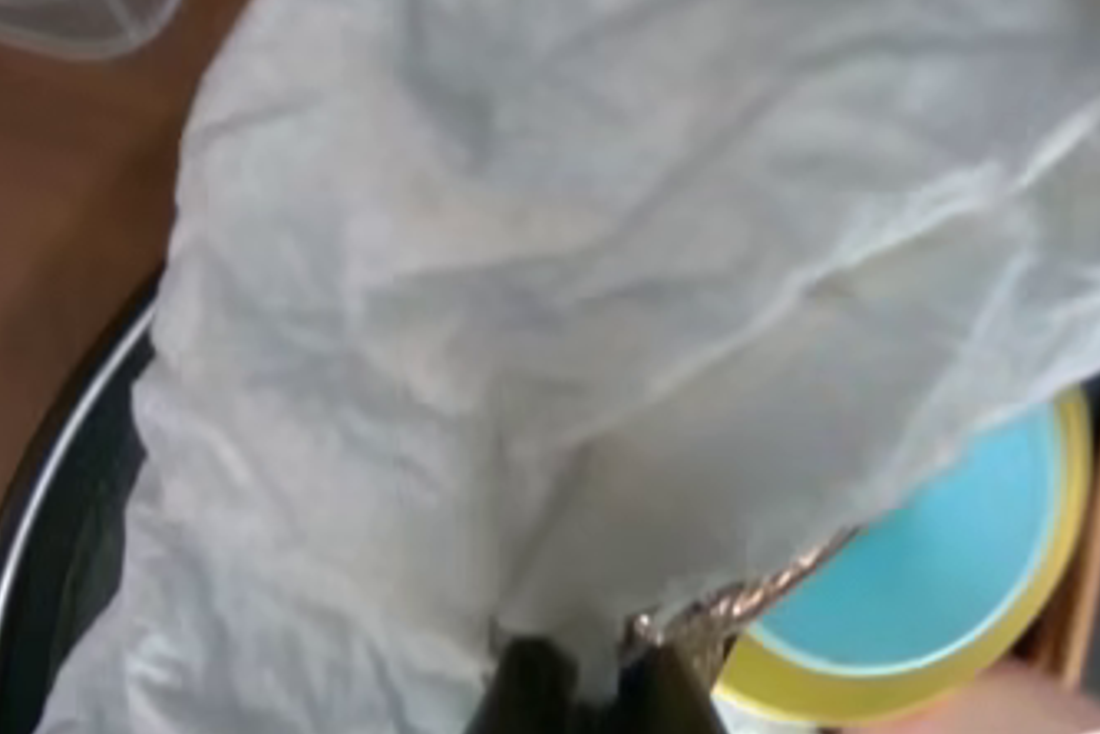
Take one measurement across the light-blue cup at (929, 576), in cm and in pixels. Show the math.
Physical size ~ 6.6 cm
Edge pixels: (815, 670), (1063, 467)
Size in pixels = sqrt((1063 - 815)**2 + (670 - 467)**2) = 320 px
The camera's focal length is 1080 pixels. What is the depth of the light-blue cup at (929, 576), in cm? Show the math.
Depth = focal length * physical size / size in pixels = 1080 * 6.6 / 320 = 22.3 cm
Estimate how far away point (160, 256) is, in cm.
26.2
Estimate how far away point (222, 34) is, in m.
0.261
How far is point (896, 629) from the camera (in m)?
0.215
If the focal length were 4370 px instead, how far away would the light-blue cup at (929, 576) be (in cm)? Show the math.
Depth = focal length * physical size / size in pixels = 4370 * 6.6 / 320 = 90.1 cm
